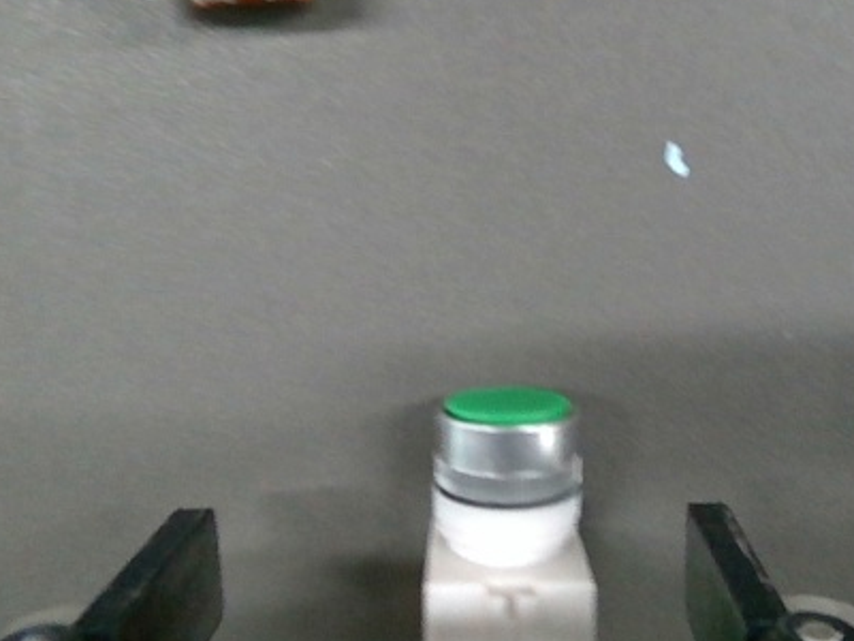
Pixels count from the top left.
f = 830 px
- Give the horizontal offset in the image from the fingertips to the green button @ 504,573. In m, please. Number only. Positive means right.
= 0.010
